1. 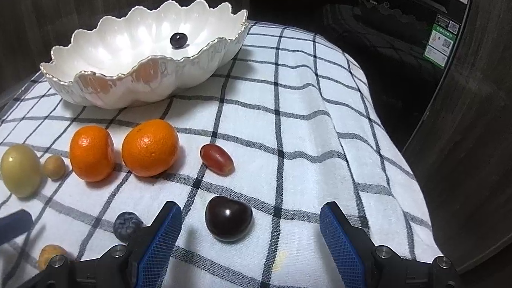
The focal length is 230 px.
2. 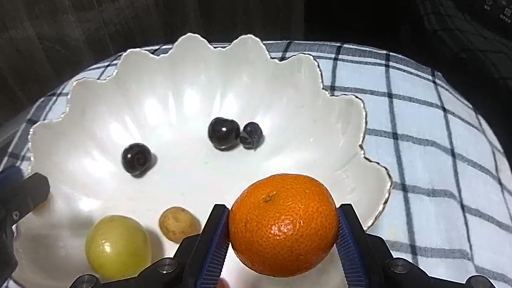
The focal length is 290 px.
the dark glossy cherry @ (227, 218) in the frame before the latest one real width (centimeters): 2.8
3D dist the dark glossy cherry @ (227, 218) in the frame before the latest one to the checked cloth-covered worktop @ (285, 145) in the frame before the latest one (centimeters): 9.0
